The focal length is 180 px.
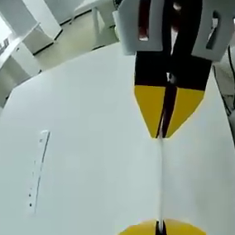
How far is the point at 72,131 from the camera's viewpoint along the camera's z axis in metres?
0.561

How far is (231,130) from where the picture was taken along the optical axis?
0.358 m

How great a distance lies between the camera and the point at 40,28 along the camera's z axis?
3.306m

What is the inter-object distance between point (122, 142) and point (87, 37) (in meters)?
2.950

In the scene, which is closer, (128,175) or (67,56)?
(128,175)

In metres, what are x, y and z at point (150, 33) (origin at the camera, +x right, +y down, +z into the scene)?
(0.017, -0.052, 0.098)

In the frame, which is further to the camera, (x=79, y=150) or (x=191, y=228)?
(x=79, y=150)

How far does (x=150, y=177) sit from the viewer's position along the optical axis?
0.367m

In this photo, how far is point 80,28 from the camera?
3502mm

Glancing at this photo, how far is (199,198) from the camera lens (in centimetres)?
29.4

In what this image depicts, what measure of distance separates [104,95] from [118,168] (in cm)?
26.6

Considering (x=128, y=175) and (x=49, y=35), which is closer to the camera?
(x=128, y=175)

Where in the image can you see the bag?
[160, 180]

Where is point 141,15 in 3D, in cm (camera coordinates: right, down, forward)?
(1.1, -6.4, 9.5)

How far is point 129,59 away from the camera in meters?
0.658

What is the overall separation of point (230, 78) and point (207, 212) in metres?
0.813

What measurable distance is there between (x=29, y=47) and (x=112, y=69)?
3990 millimetres

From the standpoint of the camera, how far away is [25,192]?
51.7cm
